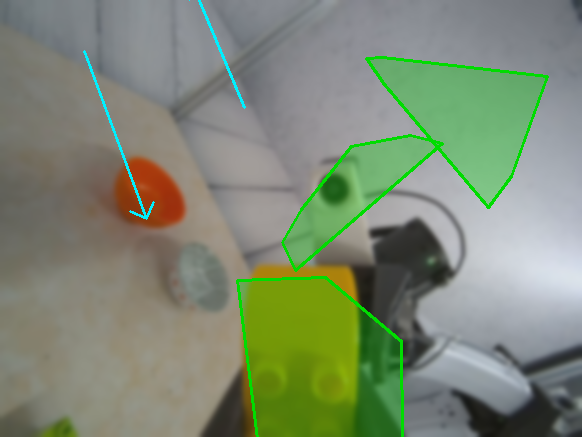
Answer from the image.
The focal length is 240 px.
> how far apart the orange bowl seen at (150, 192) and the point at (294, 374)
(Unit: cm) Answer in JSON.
{"answer_cm": 43.5}
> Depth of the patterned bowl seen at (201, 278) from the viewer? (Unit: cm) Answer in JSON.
{"answer_cm": 44.4}
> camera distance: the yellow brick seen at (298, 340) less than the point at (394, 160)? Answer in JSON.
{"answer": true}
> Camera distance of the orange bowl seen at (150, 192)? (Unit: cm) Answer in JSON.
{"answer_cm": 42.0}
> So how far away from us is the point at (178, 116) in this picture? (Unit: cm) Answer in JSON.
{"answer_cm": 67.4}
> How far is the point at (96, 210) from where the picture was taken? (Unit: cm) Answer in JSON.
{"answer_cm": 33.6}
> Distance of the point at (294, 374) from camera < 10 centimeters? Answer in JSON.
{"answer": true}
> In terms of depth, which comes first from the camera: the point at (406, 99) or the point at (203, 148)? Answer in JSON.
{"answer": "point at (406, 99)"}
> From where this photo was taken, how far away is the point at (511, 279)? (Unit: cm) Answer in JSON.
{"answer_cm": 58.2}
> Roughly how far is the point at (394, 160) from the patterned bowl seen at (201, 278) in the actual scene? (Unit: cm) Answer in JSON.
{"answer_cm": 52.4}
